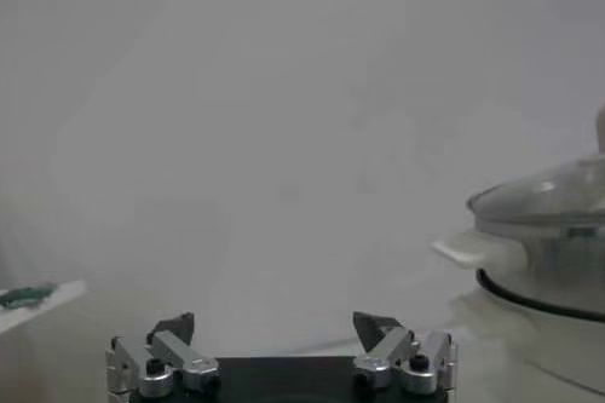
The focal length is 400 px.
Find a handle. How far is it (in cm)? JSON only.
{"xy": [474, 249], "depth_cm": 31.1}
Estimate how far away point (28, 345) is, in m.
0.75
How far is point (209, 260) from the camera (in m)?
0.68
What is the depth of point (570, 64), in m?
0.56
